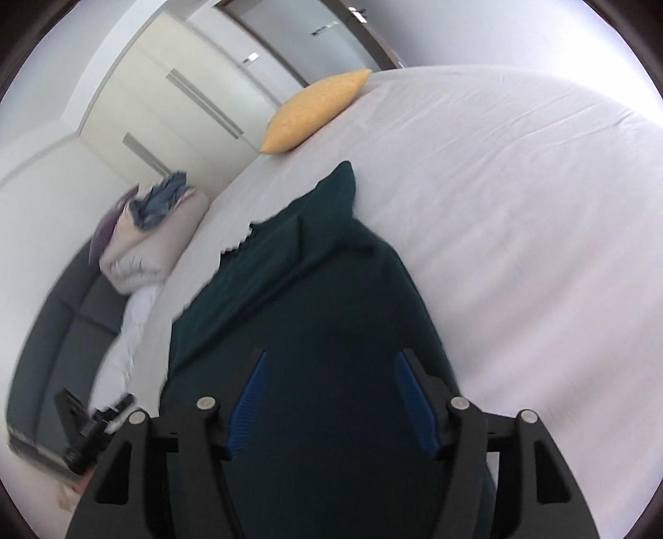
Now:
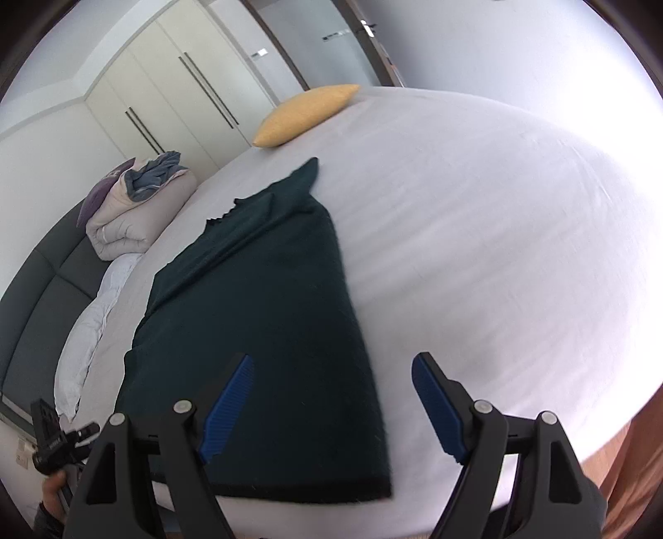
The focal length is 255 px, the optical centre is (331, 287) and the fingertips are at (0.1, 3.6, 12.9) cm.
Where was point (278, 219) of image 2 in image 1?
[315, 261]
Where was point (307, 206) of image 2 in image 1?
[360, 242]
